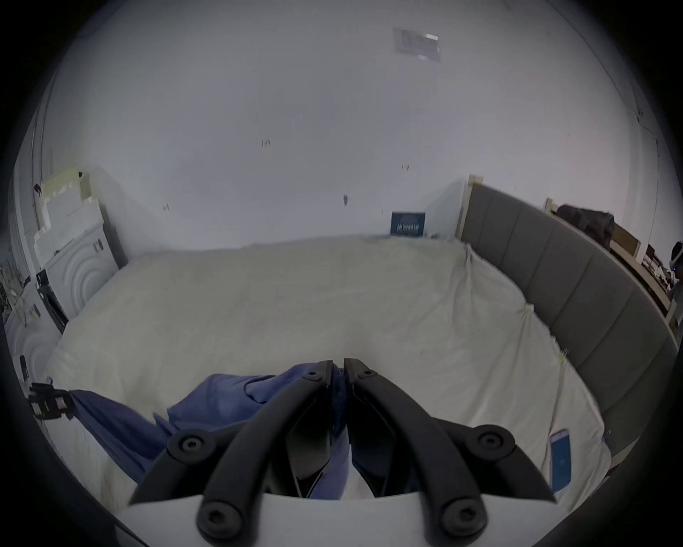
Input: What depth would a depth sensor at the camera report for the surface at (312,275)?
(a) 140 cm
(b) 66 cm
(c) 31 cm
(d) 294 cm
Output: b
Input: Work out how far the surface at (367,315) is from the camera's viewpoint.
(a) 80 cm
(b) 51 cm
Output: b
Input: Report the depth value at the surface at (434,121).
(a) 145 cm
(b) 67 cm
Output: b
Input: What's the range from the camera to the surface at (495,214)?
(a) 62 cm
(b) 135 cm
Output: a
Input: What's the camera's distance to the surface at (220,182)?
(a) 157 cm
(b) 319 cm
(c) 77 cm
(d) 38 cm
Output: c
